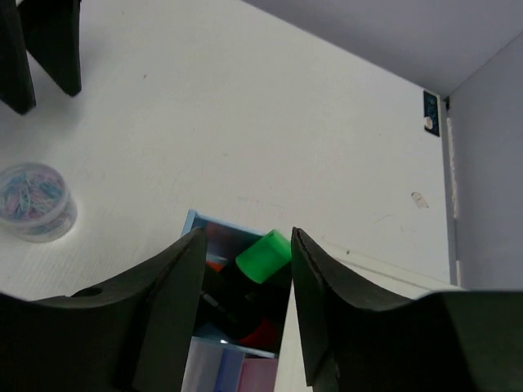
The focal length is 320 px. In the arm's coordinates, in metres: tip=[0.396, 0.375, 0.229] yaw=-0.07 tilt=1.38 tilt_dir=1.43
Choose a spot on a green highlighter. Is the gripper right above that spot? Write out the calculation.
Green highlighter: at (260, 261)
Going straight down, the gripper lands at: (209, 278)
Offset right in the picture ≈ 0.026 m
Offset up in the picture ≈ 0.007 m
Picture right, in the arm's axes = (cos(yaw), sin(yaw)) = (cos(-0.07), sin(-0.07)) = (0.998, -0.070)
Picture up, in the arm's axes = (-sin(yaw), cos(yaw)) = (0.070, 0.998)
Move = offset right * picture right + offset up * picture up = 0.026 * (0.998, -0.070) + 0.007 * (0.070, 0.998) = (0.026, 0.005) m
Target = tip + move = (0.396, 0.375) + (0.026, 0.005) = (0.422, 0.380) m
Distance to move = sqrt(0.026^2 + 0.005^2) = 0.026 m
Lined up (within 0.02 m)? 0.026 >= 0.02, so no
